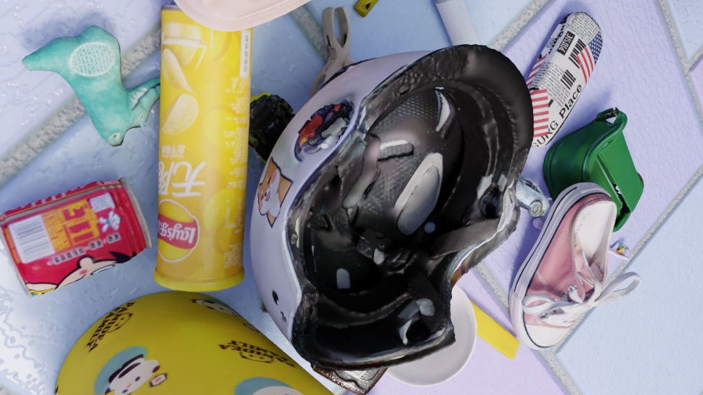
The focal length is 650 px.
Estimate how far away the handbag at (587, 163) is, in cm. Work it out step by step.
Edges: (614, 107), (614, 231)
True size across the view ≈ 15.2 cm
Size in pixels = 231 − 107 = 124 px
Distance from the camera = focal length × true size / size in pixels = 650 × 15.2 / 124 = 79.7 cm
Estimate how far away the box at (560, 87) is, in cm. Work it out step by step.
Edges: (598, 26), (532, 145)
True size across the view ≈ 15.4 cm
Size in pixels = √((598 − 532)² + (145 − 26)²) = 136 px
Distance from the camera = focal length × true size / size in pixels = 650 × 15.4 / 136 = 73.6 cm
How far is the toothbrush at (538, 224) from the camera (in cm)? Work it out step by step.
Edges: (534, 217), (630, 252)
True size across the view ≈ 13.2 cm
Size in pixels = √((630 − 534)² + (252 − 217)²) = 102 px
Distance from the camera = focal length × true size / size in pixels = 650 × 13.2 / 102 = 84.1 cm
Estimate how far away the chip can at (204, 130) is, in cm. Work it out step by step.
Edges: (205, 27), (200, 291)
True size across the view ≈ 20.7 cm
Size in pixels = √((205 − 200)² + (291 − 27)²) = 264 px
Distance from the camera = focal length × true size / size in pixels = 650 × 20.7 / 264 = 51.0 cm
